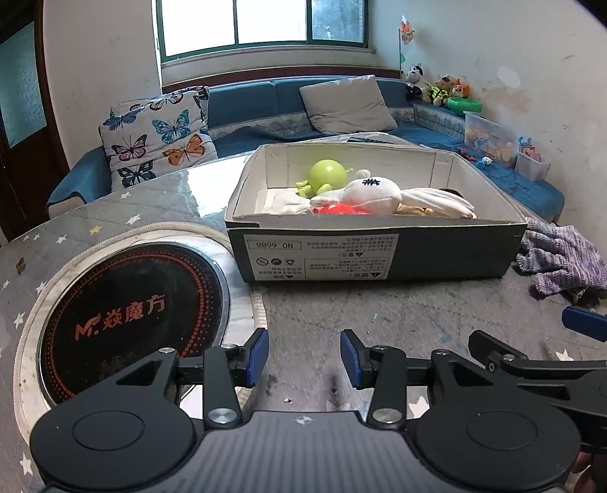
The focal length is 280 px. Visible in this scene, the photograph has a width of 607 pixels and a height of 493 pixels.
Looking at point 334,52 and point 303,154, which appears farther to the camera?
point 334,52

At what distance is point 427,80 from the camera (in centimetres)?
185.5

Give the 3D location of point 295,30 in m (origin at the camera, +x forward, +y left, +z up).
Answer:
(1.996, 0.093, 2.268)

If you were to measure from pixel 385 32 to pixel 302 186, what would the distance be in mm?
2859

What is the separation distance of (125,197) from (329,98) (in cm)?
165.3

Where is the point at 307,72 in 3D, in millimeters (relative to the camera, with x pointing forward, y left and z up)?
(1910, -14, 1598)

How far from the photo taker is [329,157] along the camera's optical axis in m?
0.36

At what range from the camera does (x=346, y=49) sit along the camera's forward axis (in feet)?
7.04

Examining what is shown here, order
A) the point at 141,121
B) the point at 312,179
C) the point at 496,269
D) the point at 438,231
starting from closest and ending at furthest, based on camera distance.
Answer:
the point at 438,231
the point at 496,269
the point at 312,179
the point at 141,121

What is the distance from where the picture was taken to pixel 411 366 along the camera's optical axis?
9.4cm

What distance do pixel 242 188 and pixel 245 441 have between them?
0.767ft

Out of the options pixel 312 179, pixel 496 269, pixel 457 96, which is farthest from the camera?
pixel 457 96

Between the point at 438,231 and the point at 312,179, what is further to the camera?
the point at 312,179

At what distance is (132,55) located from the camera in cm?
113.2

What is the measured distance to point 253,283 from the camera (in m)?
0.26

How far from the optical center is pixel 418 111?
188.8cm

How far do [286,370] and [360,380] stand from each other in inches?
4.31

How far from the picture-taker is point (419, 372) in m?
0.09

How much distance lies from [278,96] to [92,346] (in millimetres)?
1845

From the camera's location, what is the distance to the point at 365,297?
0.24 meters

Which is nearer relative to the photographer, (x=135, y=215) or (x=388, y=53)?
(x=135, y=215)

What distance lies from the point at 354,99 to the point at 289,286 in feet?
6.09

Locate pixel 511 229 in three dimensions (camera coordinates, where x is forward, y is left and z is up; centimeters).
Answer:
(20.9, -19.1, 3.5)
